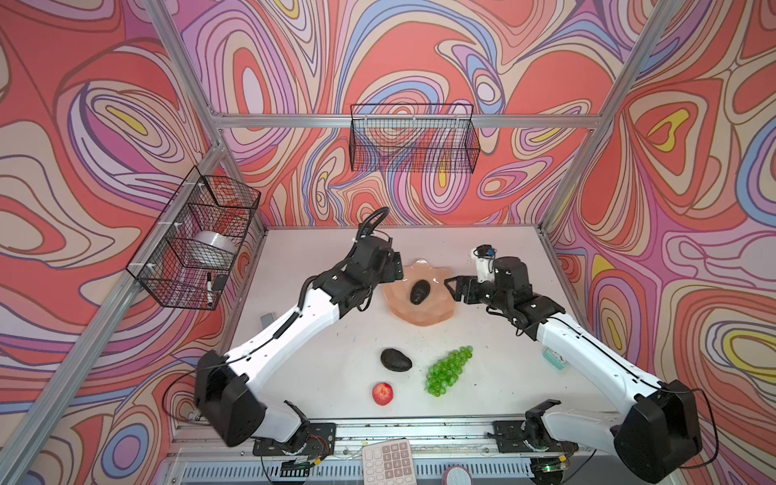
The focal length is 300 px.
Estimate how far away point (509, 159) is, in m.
1.049
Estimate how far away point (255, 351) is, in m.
0.435
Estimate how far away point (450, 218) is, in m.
1.251
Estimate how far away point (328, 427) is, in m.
0.761
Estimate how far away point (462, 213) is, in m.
1.238
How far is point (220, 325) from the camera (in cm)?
97.9
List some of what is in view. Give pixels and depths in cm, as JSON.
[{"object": "red peach fruit", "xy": [382, 393], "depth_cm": 78.2}, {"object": "green grape bunch", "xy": [441, 376], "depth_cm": 81.3}, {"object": "dark avocado", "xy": [394, 360], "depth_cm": 83.0}, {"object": "silver tape roll", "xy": [212, 238], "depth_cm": 75.7}]
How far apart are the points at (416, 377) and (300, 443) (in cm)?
34.2
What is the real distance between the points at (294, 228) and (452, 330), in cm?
78.1
